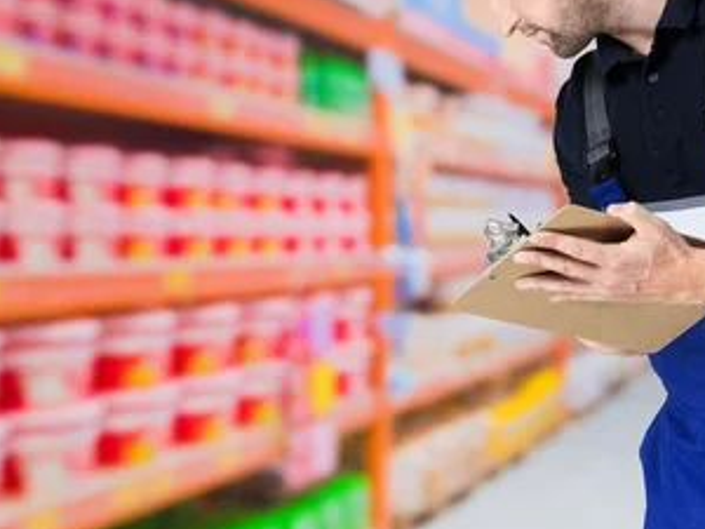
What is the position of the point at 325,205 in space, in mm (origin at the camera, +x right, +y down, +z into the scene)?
(-91, -202, 3563)

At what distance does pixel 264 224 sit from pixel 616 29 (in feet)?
6.36

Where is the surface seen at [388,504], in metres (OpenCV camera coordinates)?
(0.14, 0.91, 3.95)

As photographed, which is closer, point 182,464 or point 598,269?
point 598,269

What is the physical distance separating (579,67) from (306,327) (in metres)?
2.01

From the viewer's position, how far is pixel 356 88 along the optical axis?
375 centimetres

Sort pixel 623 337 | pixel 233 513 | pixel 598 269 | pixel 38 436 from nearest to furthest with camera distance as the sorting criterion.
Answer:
pixel 598 269 → pixel 623 337 → pixel 38 436 → pixel 233 513

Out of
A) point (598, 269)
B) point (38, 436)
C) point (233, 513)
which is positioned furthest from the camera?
point (233, 513)

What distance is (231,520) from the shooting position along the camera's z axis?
328 cm

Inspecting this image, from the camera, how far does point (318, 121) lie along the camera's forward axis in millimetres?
3459

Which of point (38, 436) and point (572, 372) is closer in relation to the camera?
point (38, 436)

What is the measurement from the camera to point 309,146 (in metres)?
3.93

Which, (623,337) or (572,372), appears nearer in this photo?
(623,337)

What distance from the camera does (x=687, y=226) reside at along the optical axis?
1.23 meters

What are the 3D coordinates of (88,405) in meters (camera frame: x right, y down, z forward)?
(-0.62, 0.33, 2.47)

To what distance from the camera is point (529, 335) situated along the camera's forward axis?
5.71m

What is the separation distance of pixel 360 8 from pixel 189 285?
1448mm

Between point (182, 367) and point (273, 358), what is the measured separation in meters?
0.38

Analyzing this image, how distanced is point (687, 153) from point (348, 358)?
2431 mm

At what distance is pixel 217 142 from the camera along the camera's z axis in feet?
12.2

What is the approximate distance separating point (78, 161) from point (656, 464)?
1571 mm

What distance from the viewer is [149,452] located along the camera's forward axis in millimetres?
2679

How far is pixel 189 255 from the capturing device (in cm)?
288
